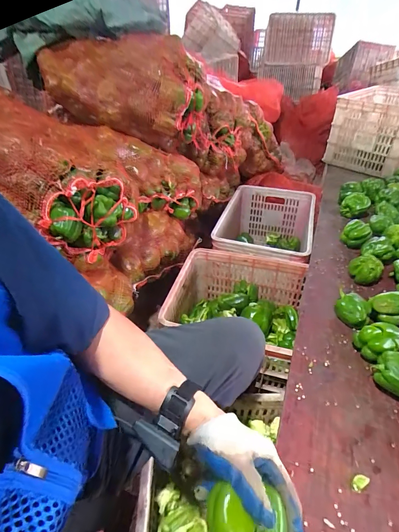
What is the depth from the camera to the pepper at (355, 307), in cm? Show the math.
Edges: (334, 306), (369, 320)
Physical span parallel to the image plane ≈ 8.9 cm
Apparent span = √((369 - 334)² + (320 - 306)²) = 38 px
Focal length ≈ 300 px
Distance = focal length · physical span / apparent span = 300 · 8.9 / 38 = 70.3 cm
